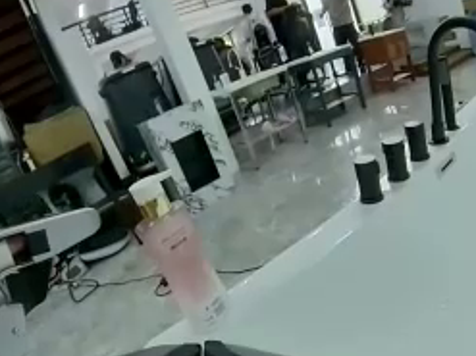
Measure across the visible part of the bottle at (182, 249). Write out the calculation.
Physical span ~ 6.3 cm
Edge pixels: (155, 264), (199, 241)
Span in the image = sqrt((199 - 155)**2 + (264 - 241)**2) = 50 px
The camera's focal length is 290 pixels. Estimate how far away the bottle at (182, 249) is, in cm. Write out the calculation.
Depth = focal length * physical span / span in the image = 290 * 6.3 / 50 = 36.5 cm
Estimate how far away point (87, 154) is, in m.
1.919
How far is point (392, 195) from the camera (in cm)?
50.0
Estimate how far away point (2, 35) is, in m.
2.480
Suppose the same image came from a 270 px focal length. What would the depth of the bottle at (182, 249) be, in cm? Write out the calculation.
Depth = focal length * physical span / span in the image = 270 * 6.3 / 50 = 34.0 cm
